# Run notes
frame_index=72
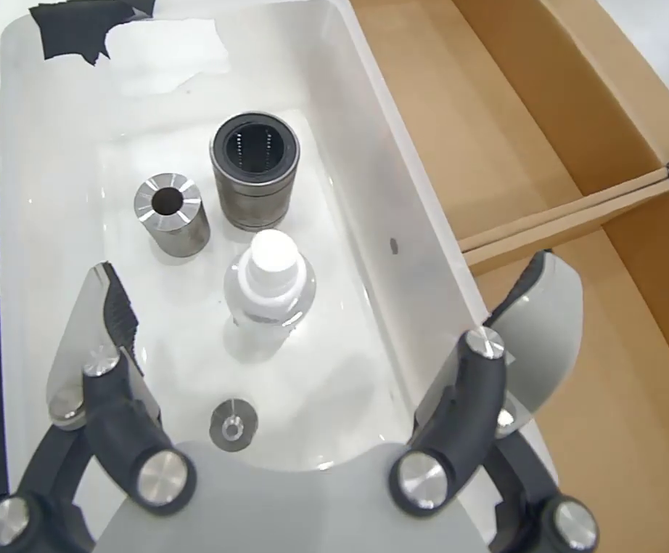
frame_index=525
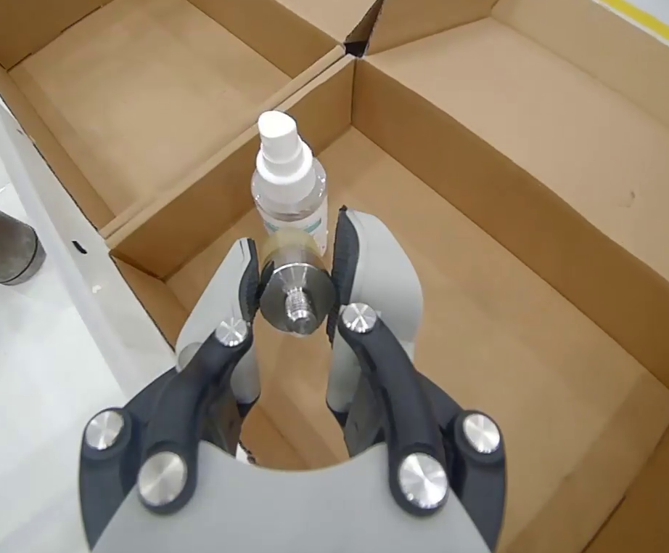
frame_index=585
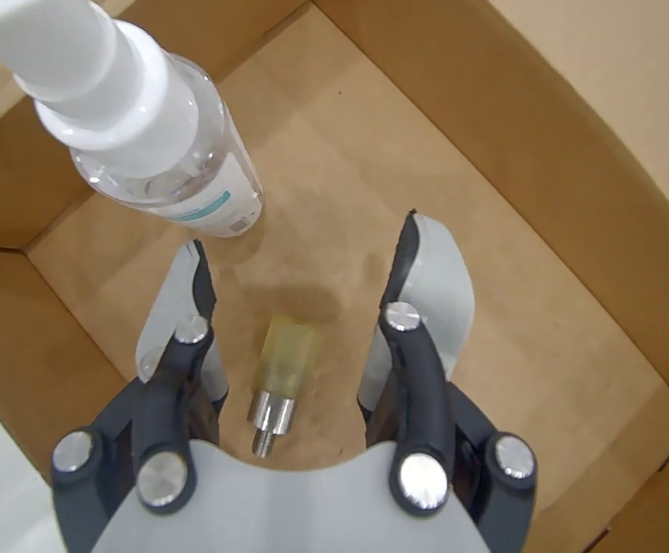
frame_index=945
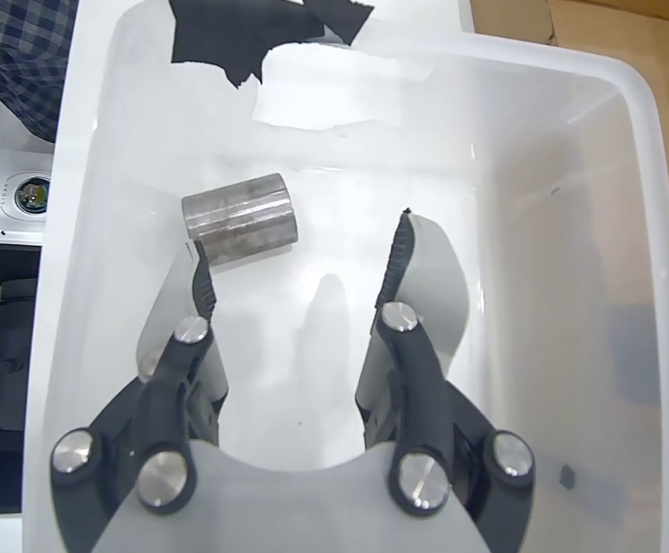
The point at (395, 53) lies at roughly 119 millimetres from the camera.
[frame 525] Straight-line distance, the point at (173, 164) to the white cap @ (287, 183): 184 millimetres.
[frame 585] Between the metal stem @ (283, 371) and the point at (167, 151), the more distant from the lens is the metal stem @ (283, 371).
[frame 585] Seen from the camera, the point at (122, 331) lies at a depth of 165 millimetres.
